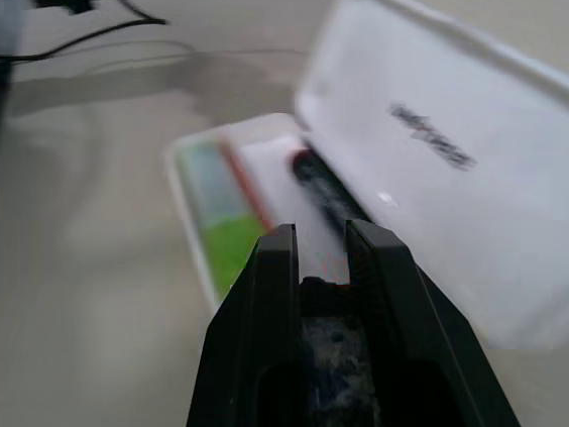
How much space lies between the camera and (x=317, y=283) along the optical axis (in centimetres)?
8.6

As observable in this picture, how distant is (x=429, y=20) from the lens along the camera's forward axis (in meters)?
0.171

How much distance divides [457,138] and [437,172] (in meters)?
0.016

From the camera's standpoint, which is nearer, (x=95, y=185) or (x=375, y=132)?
(x=375, y=132)

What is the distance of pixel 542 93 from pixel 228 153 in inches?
6.86

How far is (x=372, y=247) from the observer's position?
75mm

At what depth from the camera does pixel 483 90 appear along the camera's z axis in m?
0.147

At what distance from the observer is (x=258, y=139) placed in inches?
10.32

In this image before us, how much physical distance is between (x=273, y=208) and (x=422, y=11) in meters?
0.121

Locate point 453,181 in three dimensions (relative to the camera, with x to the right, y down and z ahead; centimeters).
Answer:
(6.8, -1.3, 15.9)

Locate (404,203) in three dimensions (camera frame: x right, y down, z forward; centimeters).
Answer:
(5.5, -0.5, 18.2)

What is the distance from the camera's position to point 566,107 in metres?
0.122

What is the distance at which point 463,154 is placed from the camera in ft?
0.508

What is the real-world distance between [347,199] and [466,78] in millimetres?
76

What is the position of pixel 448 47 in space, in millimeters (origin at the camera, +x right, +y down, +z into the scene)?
(68, -69, 162)

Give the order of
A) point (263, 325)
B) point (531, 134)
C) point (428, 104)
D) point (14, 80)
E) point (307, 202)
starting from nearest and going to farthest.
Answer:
point (263, 325) < point (531, 134) < point (428, 104) < point (307, 202) < point (14, 80)

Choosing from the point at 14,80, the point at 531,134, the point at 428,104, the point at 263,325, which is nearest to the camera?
the point at 263,325

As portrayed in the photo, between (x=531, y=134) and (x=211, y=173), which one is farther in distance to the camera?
(x=211, y=173)

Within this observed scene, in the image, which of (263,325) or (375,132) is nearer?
(263,325)

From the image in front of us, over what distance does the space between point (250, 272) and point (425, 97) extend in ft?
0.446

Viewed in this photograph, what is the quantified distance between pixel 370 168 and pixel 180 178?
4.59 inches

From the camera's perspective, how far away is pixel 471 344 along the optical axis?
61mm

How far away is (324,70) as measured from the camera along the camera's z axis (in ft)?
0.779
